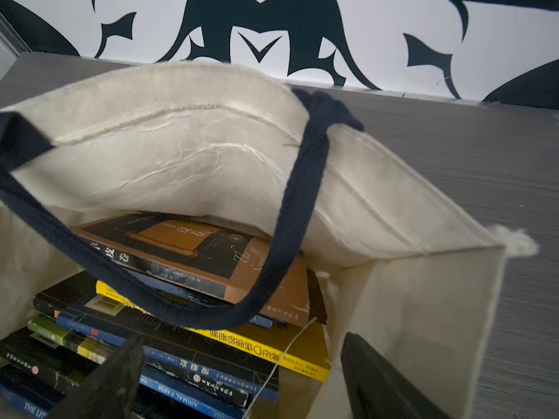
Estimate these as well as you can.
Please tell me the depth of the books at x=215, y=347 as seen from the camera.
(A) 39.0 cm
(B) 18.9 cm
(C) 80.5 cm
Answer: (B) 18.9 cm
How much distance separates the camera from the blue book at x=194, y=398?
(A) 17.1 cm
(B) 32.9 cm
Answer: (A) 17.1 cm
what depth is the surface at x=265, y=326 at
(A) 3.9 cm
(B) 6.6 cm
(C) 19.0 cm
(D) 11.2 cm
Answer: (C) 19.0 cm
